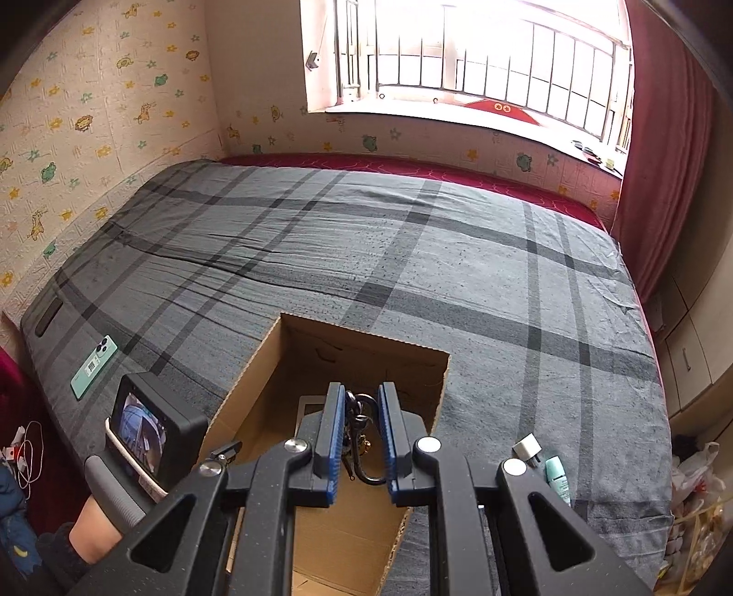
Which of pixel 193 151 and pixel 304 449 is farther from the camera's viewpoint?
pixel 193 151

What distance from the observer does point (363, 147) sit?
45.77 inches

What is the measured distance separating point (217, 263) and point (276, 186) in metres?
0.40

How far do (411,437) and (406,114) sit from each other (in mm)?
1269

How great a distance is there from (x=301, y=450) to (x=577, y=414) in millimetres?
453

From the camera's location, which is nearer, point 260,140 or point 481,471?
point 481,471

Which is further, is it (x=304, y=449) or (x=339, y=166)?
(x=339, y=166)

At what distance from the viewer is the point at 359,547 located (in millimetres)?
249

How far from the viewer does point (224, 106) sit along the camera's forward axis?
1.17 m

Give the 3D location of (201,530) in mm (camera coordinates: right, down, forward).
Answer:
(-36, 47, 42)

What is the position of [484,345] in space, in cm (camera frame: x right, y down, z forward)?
(20.4, 4.5, 43.5)

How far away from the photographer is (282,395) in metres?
0.39

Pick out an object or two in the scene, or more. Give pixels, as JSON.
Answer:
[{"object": "barred window", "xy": [481, 55]}, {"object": "keychain", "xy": [358, 429]}]

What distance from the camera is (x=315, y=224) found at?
697 millimetres

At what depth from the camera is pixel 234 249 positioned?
2.154 feet

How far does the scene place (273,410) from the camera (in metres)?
0.37

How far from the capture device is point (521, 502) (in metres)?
0.05

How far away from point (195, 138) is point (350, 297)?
1.48 m
